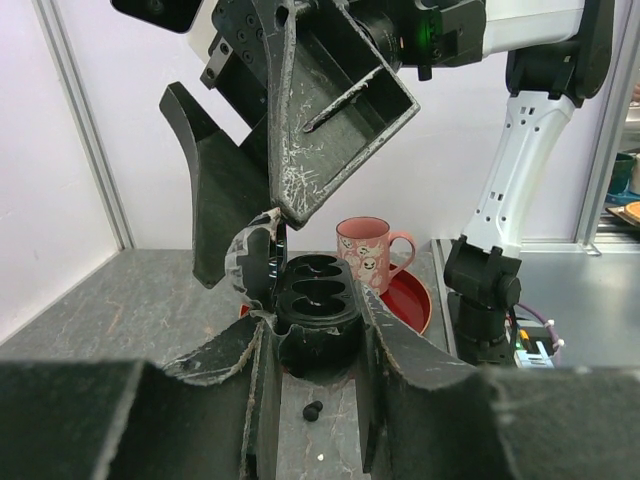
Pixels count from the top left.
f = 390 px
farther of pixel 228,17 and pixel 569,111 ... Pixel 569,111
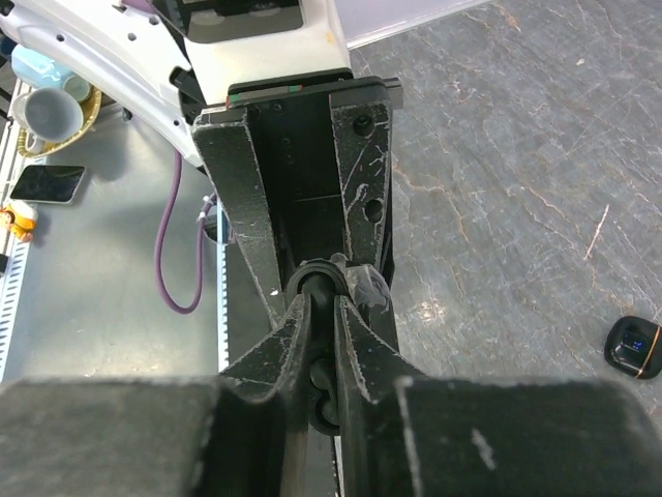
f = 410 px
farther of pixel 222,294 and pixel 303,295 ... Pixel 222,294
